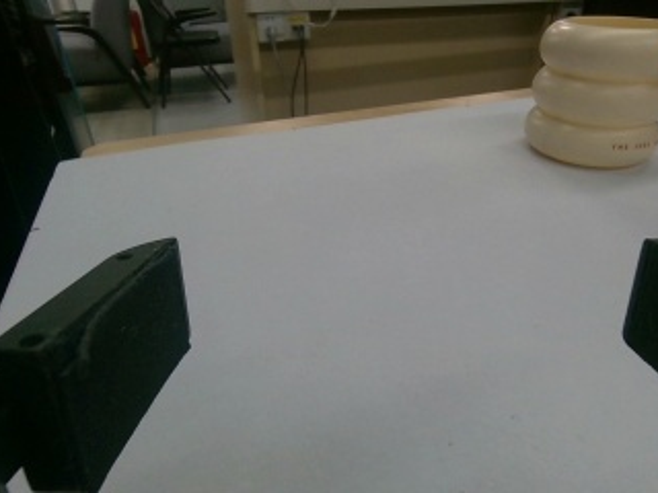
Input: Compute the norm of the vector from the spot at 362,457 to the cup located at 609,93. Report lengths in centimeters.
Output: The straight-line distance between the spot at 362,457 and the cup located at 609,93 is 30.2 cm.
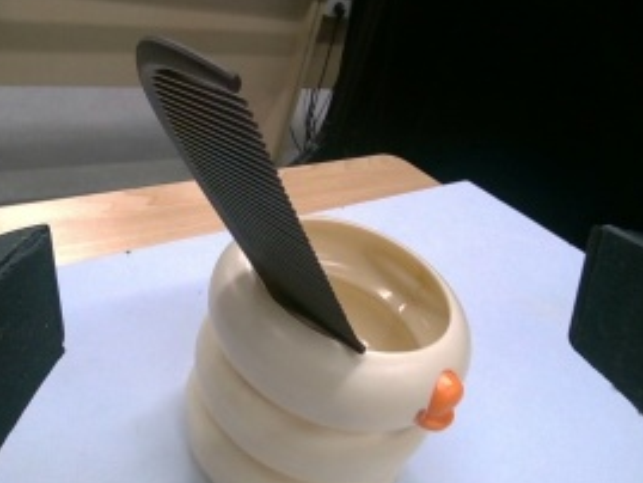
Input: Compute the norm of the vector from the pot located at 326,388 to the small orange knob located at 441,400. Report lengths in centimeters.
Output: The straight-line distance between the pot located at 326,388 and the small orange knob located at 441,400 is 3.9 cm.
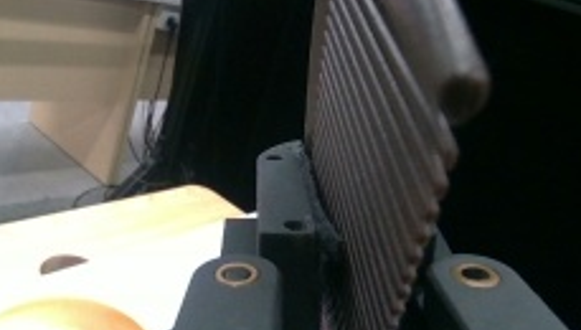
Input: Compute the norm of the vector from the comb located at 374,171 to the spot at 8,316. Report lengths in centimeters.
Output: The straight-line distance between the comb located at 374,171 and the spot at 8,316 is 22.7 cm.
